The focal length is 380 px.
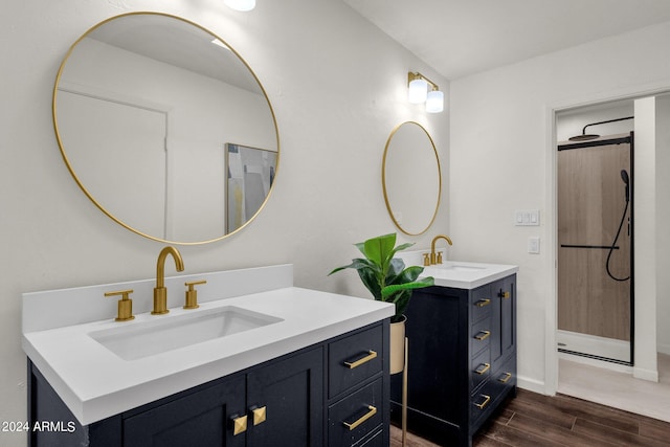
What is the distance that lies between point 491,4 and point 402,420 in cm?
229

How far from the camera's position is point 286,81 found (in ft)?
5.77

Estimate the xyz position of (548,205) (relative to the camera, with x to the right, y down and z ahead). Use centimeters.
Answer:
(148, -12, 263)

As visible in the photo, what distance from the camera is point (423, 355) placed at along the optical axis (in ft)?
6.75

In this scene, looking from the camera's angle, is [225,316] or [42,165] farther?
[225,316]

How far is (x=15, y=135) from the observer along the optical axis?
3.35 feet

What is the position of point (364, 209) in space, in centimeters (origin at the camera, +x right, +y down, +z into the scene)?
(17, -8, 221)

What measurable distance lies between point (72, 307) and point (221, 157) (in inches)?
27.5

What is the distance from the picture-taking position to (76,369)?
2.45ft

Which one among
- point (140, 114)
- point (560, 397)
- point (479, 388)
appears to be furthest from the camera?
point (560, 397)

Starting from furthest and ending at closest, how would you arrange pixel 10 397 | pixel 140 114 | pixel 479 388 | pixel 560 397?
pixel 560 397, pixel 479 388, pixel 140 114, pixel 10 397

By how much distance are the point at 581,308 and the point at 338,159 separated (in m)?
2.86

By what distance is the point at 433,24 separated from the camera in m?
2.28

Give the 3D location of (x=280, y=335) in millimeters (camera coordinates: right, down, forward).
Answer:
(-139, 283, 957)

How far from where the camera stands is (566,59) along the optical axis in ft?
8.52

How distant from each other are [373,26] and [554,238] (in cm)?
187

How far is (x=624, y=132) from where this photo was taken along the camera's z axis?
3334mm

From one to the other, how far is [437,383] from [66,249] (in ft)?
5.85

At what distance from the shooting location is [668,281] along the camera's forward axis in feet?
10.7

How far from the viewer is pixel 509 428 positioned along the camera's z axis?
7.05 ft

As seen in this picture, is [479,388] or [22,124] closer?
[22,124]

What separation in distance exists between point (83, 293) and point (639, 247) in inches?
135

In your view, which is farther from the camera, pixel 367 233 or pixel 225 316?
pixel 367 233
